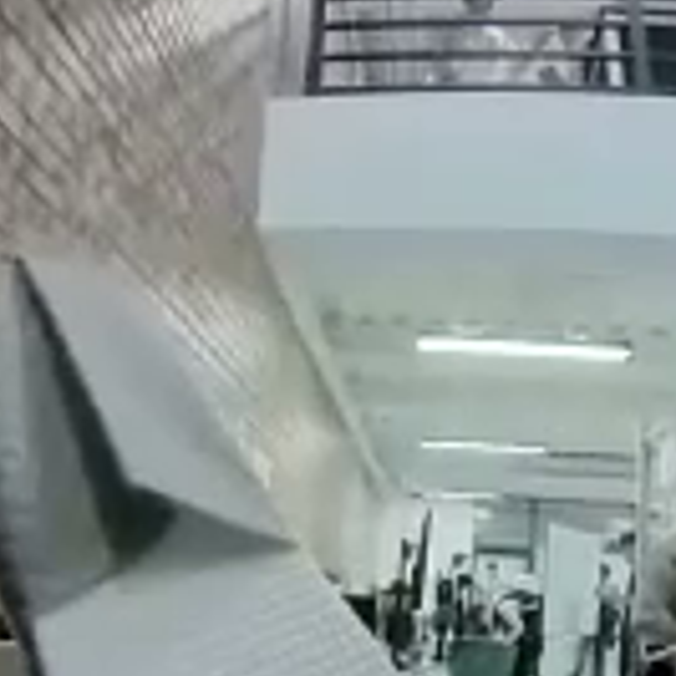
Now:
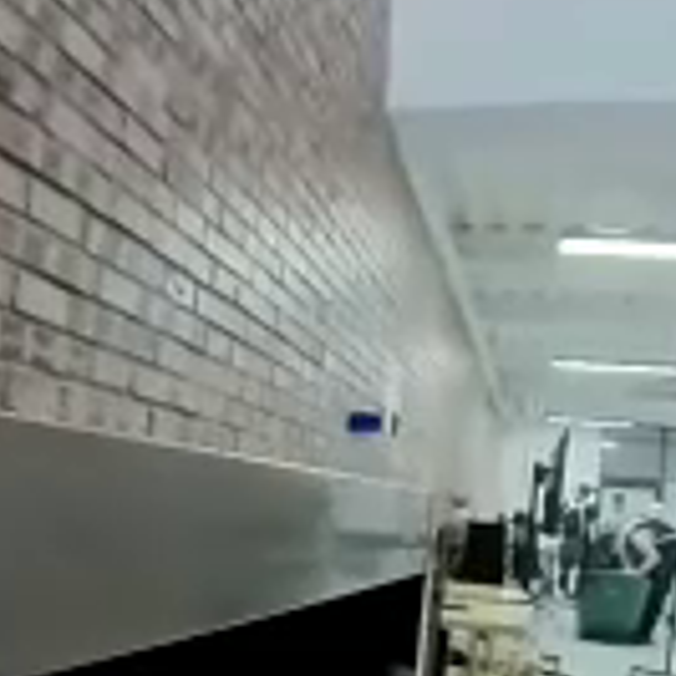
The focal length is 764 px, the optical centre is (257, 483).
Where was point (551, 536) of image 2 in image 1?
[423, 605]
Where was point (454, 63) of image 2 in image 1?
[323, 189]
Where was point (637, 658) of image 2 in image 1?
out of view
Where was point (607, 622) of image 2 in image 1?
out of view
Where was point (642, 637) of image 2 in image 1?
out of view
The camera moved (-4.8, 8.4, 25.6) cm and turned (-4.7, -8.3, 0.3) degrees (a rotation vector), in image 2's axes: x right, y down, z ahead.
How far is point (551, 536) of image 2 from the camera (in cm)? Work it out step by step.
In image 1: (423, 605)
Lens distortion: too large to triangulate
Depth by eye ≈ 513.6 cm
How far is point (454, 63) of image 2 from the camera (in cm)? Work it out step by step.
In image 1: (323, 189)
Lens distortion: too large to triangulate
Depth by eye ≈ 242.9 cm
